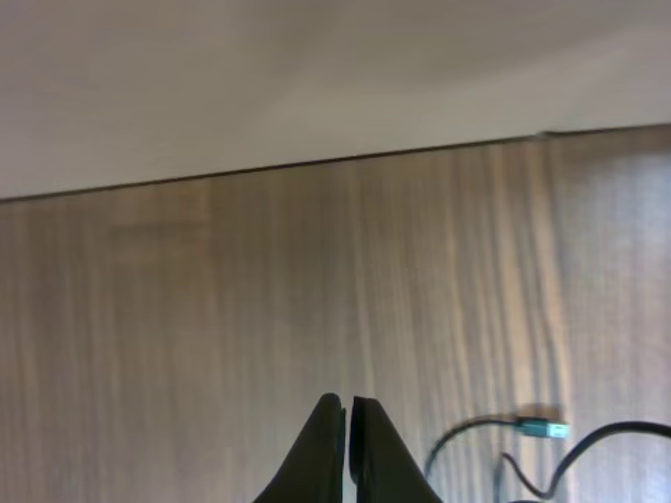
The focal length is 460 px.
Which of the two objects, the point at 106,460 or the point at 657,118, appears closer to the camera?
the point at 657,118

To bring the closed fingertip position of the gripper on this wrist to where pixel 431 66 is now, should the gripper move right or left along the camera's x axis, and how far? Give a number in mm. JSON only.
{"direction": "right", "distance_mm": 32}

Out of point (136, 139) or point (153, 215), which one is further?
point (153, 215)

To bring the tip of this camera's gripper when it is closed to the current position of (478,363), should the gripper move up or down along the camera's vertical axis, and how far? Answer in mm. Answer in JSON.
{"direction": "down", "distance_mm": 47}

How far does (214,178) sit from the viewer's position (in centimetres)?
37.3

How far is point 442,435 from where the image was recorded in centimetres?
33.6

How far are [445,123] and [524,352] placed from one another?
174 mm

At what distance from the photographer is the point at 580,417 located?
0.311 m

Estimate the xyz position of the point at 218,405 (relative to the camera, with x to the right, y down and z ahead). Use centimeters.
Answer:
(-9.7, 12.8, 38.0)

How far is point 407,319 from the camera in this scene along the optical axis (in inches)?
13.32

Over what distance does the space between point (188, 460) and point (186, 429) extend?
2.7cm

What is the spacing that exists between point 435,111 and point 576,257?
16.0 centimetres

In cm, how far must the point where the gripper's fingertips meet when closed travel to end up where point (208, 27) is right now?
10.9

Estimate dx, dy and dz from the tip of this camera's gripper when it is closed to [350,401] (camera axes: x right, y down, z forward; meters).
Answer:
(0.008, 0.082, 0.258)

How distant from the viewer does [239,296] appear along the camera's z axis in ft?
1.218

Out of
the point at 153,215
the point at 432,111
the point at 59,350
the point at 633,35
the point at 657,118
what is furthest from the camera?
the point at 59,350

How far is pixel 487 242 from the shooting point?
0.322 meters

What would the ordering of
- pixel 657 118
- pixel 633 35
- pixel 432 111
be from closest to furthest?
1. pixel 633 35
2. pixel 432 111
3. pixel 657 118

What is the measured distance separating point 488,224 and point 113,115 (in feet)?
0.797

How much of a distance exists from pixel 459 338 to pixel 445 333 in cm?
1.1

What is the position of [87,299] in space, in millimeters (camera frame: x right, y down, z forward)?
(-219, 43, 408)

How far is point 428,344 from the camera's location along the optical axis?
1.100 feet

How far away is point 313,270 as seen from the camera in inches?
13.97

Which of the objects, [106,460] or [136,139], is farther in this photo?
[106,460]

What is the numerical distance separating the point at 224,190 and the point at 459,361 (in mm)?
226

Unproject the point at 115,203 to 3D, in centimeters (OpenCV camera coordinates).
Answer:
(-19.0, -4.2, 39.7)

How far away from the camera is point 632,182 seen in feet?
0.977
